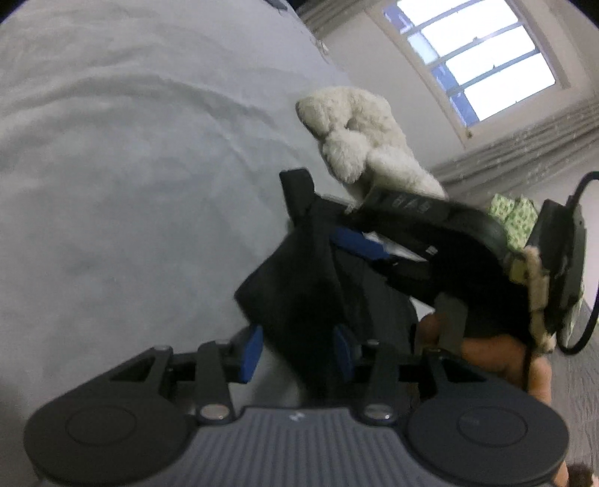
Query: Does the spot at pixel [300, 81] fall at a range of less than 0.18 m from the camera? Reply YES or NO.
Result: NO
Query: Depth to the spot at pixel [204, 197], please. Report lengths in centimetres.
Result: 15.9
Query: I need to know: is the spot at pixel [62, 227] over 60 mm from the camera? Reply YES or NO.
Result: YES
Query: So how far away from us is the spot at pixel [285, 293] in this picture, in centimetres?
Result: 17.3
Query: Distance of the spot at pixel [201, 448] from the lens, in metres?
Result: 0.048
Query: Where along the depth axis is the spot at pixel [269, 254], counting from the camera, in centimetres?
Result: 18.6
